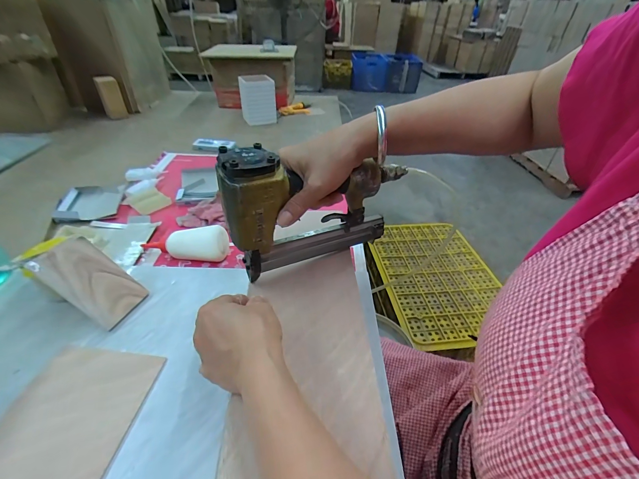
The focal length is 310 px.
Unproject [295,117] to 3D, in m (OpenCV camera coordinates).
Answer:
(-0.099, -0.498, 1.250)

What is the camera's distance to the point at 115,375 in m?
0.375

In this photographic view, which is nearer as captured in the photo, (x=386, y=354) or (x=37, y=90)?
(x=386, y=354)

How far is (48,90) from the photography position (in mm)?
1058

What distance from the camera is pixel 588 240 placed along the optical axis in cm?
18.4

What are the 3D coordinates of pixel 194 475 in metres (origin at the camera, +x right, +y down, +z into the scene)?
(-0.123, 0.233, 0.302)

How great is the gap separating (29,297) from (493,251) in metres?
1.848

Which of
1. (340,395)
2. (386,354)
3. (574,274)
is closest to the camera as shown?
(574,274)

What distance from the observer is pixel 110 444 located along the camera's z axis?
317 millimetres

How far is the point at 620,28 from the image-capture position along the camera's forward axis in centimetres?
20.8

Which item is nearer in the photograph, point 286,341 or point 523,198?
point 286,341

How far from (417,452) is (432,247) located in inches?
35.90

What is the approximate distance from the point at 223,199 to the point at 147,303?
265 mm

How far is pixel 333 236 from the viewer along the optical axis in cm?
42.5

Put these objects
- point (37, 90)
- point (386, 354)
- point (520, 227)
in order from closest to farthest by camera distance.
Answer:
point (386, 354)
point (37, 90)
point (520, 227)

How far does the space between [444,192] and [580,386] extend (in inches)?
80.69

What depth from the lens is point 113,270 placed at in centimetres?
45.4

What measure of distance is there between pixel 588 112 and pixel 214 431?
0.451 metres

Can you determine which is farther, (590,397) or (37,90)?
(37,90)

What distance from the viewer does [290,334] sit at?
0.339 meters

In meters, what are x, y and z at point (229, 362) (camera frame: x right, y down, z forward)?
(-0.077, 0.105, 0.262)

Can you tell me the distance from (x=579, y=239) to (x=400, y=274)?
36.38 inches

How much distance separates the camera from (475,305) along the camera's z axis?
993mm
